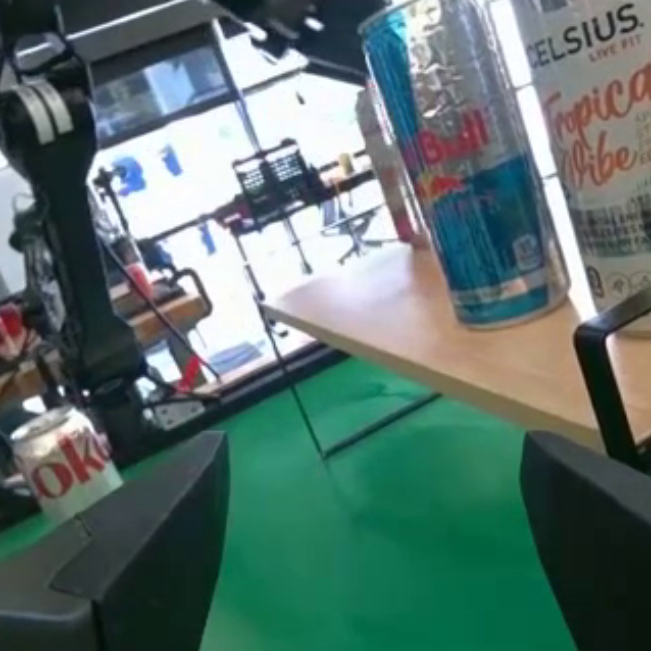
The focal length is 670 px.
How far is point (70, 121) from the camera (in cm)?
55.3
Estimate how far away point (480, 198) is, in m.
0.266
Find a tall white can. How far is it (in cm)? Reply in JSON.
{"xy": [629, 47], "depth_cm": 18.9}
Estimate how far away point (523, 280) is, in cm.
27.6
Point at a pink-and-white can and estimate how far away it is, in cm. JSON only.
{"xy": [62, 452], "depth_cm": 56.4}
